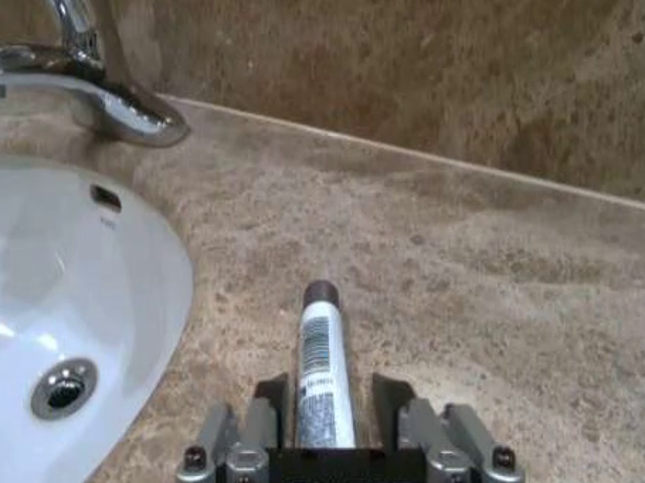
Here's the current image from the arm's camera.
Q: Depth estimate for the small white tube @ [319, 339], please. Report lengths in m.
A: About 0.229m.
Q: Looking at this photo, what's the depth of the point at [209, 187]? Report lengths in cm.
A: I'd say 37.7cm.
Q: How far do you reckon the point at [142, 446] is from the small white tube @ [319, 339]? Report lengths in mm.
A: 92mm
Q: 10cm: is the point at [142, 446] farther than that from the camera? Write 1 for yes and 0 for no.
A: 1
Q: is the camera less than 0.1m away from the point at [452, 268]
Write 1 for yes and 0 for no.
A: 0
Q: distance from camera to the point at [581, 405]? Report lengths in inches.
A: It's 8.6in away.
